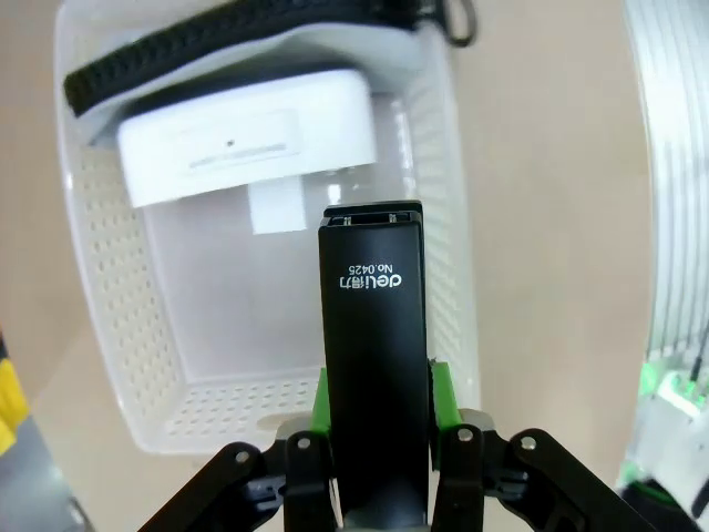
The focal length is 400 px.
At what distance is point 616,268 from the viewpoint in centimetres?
27.6

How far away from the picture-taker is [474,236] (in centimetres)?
27.0

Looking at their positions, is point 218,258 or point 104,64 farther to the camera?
point 218,258

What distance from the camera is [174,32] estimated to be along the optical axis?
0.497 feet

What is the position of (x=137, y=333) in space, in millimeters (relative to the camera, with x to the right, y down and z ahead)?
(-143, 40, 237)

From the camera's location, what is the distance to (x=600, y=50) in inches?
9.39

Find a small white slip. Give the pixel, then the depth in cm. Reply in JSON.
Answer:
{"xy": [276, 208], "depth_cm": 26.1}

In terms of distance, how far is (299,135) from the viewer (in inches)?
7.19

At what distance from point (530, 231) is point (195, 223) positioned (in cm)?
23.6

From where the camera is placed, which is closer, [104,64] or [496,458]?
[496,458]

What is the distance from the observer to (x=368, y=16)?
0.151 metres

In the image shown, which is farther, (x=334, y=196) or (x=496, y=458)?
(x=334, y=196)

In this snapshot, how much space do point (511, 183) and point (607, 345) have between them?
165 millimetres

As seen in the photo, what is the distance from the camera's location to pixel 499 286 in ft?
0.910

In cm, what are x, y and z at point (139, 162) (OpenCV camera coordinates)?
(-11.2, -5.7, 18.3)

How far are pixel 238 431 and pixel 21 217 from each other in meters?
0.260

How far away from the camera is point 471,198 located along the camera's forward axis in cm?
26.4

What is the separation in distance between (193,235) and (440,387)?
209 mm
